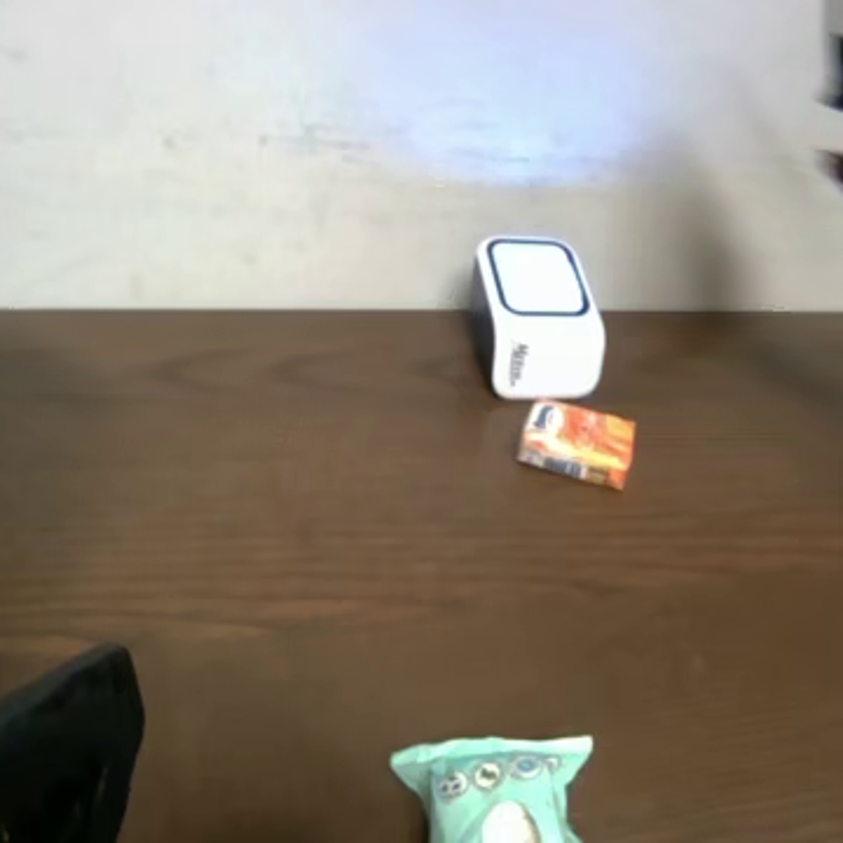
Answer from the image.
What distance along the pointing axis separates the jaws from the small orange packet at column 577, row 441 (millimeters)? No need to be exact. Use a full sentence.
The small orange packet at column 577, row 441 is 403 millimeters ahead.
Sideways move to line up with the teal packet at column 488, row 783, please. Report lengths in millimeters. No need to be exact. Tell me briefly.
Maybe 3 millimeters to the left.
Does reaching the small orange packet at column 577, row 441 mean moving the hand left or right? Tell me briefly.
Pretty sure it's right.
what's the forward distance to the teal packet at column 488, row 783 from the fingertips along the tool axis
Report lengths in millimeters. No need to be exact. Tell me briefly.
Approximately 140 millimeters.
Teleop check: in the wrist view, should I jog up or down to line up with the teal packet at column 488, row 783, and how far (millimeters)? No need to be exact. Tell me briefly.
193 millimeters down in the tool frame.
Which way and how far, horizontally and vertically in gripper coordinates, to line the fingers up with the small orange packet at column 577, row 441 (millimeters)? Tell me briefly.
Move 56 millimeters to the right and 174 millimeters down.
